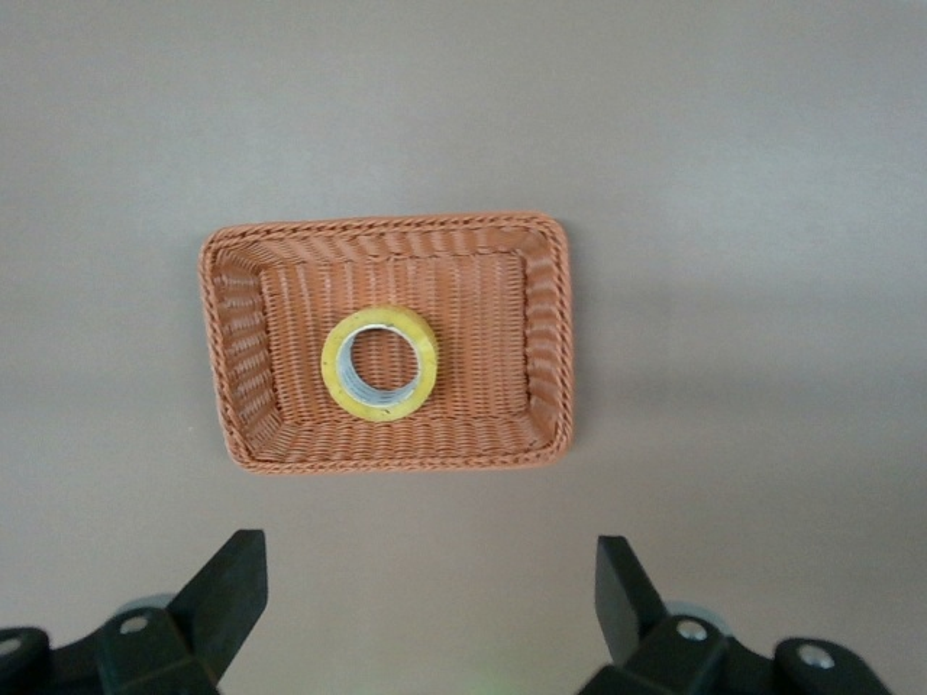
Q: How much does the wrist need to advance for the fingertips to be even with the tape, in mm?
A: 390 millimetres from the fingertips.
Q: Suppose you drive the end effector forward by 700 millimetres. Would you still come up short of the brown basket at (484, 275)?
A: No.
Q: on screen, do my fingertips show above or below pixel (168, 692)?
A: The fingertips appear above pixel (168, 692) in the frame.
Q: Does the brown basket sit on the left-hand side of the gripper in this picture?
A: No.
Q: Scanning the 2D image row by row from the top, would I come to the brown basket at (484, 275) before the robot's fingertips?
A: Yes.
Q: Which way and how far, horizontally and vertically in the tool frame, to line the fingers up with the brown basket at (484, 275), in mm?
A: You'd move 26 millimetres right and 105 millimetres up.
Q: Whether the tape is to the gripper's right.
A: No.
